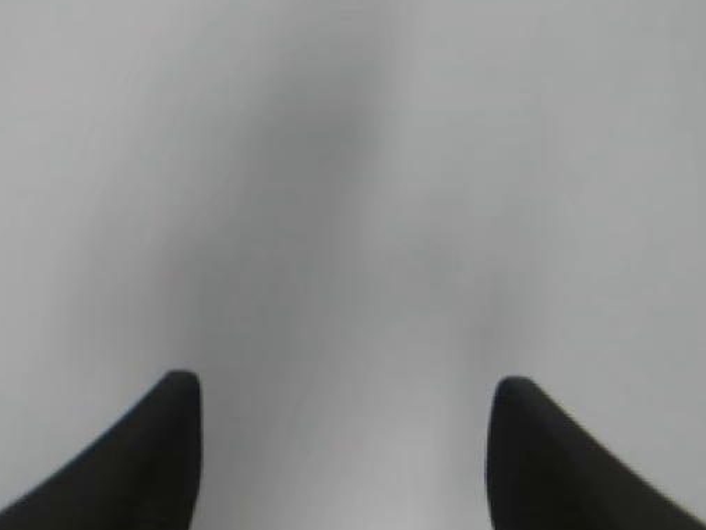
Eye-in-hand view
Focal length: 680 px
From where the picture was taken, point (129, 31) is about 28.5 centimeters away.
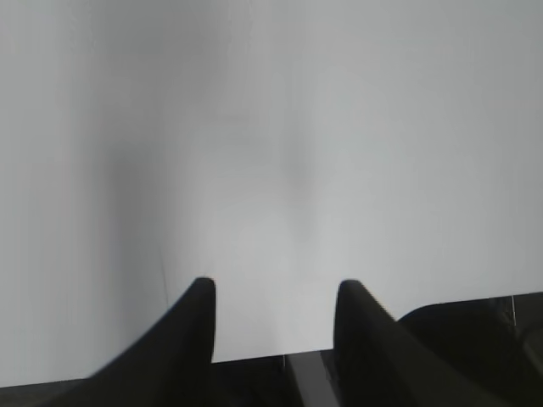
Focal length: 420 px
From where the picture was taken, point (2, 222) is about 30.3 centimeters away.
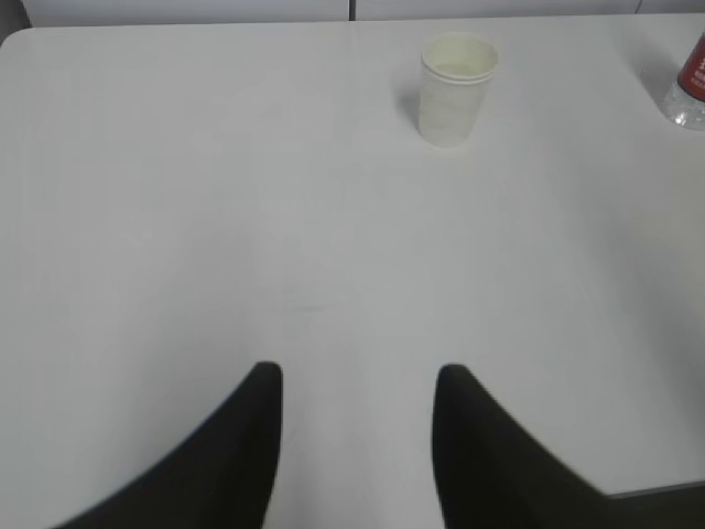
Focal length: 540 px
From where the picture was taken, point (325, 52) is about 63.4 centimeters away.
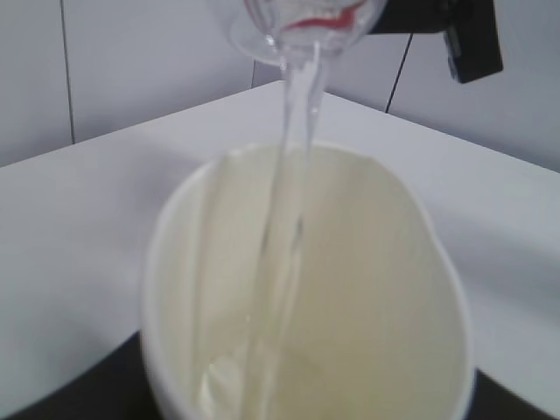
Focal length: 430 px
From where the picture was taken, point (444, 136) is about 60.6 centimeters away.
